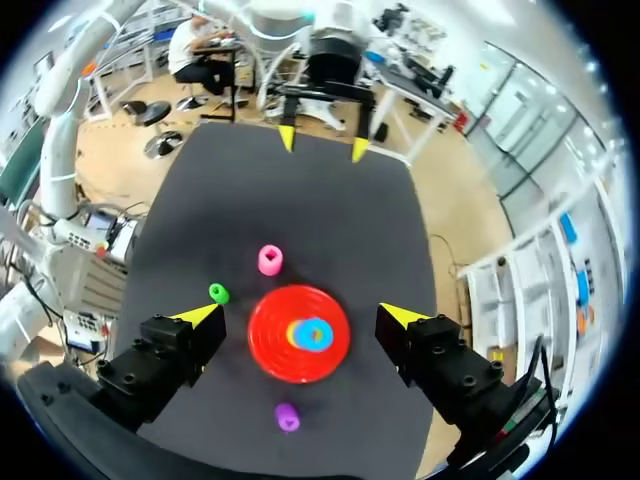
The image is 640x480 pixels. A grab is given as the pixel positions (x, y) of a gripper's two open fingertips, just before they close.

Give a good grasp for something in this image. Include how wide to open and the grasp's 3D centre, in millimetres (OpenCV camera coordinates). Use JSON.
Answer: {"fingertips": [[309, 313], [310, 357]], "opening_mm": 60, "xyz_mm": [2, 131, 251]}

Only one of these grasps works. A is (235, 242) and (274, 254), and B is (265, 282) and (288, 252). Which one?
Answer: B

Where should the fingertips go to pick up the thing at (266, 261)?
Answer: [[254, 260], [286, 263]]

